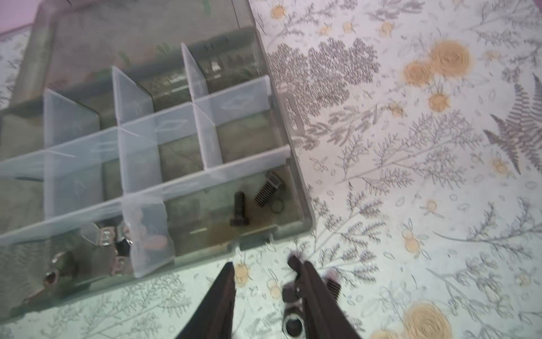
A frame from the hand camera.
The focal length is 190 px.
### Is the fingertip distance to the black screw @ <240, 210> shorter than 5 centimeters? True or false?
False.

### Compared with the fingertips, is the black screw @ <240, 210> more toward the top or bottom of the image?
Top.

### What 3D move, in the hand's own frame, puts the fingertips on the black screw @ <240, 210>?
Left by 2.6 centimeters, down by 3.7 centimeters and forward by 9.2 centimeters.

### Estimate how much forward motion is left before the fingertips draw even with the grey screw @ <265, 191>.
9.9 centimeters.

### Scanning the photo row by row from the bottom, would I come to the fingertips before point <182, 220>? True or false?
True.

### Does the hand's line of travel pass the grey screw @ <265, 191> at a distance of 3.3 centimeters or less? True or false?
True.

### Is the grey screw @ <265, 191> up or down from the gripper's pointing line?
Down.

